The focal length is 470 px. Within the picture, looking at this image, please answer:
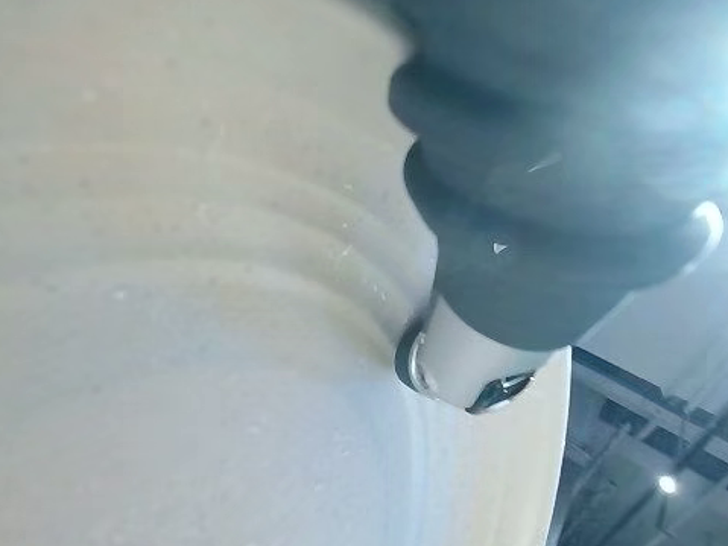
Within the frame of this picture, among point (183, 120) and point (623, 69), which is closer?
point (623, 69)

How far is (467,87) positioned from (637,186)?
0.034 meters

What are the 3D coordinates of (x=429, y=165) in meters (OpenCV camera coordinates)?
(0.012, -0.020, 0.091)

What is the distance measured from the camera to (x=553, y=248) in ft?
0.315

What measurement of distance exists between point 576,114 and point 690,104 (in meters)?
0.015

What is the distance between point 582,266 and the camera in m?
0.098

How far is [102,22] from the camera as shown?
0.086 metres

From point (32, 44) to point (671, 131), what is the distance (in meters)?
0.106

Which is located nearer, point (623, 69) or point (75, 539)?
point (623, 69)

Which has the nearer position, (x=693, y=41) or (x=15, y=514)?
(x=693, y=41)

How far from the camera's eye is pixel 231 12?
98 mm

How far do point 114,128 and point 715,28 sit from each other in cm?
10.1

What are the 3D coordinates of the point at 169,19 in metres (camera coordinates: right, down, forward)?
(-0.038, -0.050, 0.092)

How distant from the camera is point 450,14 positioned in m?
0.074

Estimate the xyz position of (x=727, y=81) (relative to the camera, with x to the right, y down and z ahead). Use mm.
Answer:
(51, -27, 72)

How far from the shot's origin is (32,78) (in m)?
0.083

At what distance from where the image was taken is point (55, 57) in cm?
8.3

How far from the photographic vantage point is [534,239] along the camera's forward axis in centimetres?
9.5

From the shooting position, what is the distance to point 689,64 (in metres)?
0.071

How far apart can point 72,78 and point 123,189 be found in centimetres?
2.3
